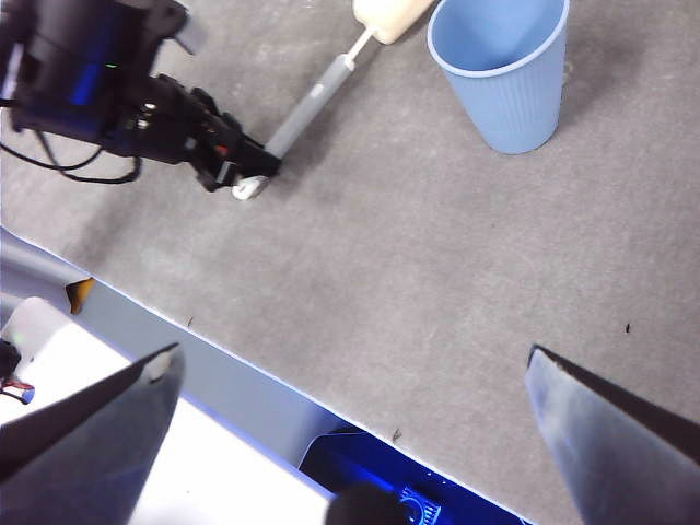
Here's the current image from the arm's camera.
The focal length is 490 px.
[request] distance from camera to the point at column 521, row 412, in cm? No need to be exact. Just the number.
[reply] 31
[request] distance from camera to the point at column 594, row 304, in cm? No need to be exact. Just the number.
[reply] 31
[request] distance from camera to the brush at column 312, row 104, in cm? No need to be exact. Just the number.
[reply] 47
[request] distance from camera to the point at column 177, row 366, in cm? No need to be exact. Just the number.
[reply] 12
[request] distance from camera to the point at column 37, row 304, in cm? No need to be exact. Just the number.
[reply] 56
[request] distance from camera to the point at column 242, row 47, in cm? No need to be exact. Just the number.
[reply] 56
